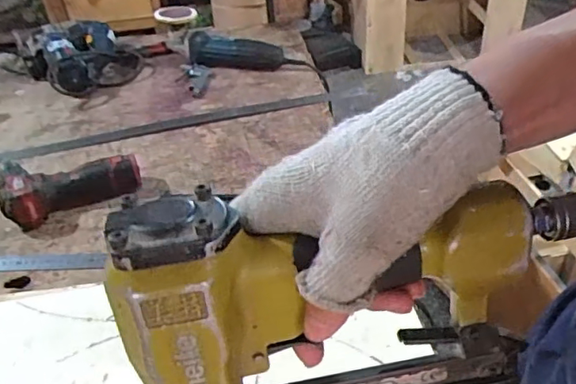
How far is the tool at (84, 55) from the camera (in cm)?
120.1
